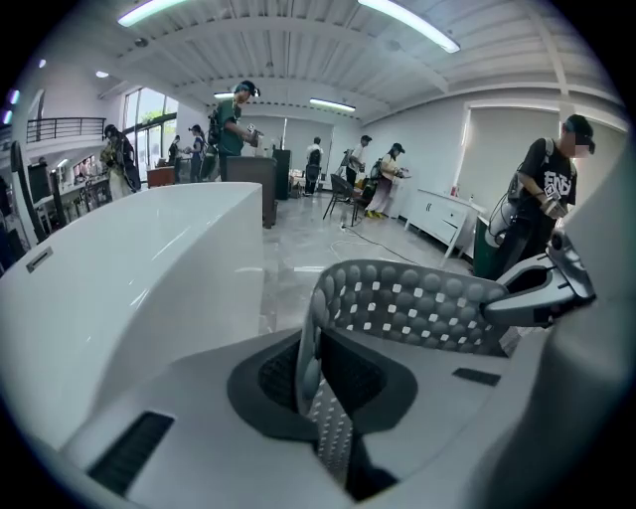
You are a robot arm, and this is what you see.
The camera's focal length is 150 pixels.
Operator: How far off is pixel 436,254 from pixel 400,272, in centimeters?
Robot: 224.1
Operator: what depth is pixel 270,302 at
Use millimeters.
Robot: 786
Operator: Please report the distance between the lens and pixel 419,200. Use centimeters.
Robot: 212.5
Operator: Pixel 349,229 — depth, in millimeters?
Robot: 1981
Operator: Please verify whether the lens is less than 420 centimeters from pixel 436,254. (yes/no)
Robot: Yes
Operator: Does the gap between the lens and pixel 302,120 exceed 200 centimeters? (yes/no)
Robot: Yes
